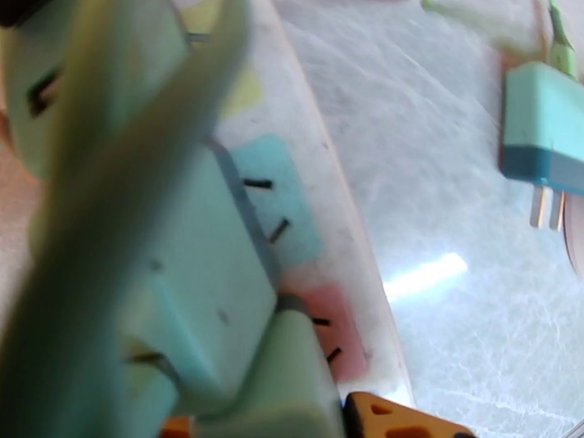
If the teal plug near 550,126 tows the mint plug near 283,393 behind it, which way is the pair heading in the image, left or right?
right
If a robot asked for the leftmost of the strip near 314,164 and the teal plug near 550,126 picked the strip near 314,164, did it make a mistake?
no
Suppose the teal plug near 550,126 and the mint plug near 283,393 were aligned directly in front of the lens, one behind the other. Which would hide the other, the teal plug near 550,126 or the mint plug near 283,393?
the mint plug
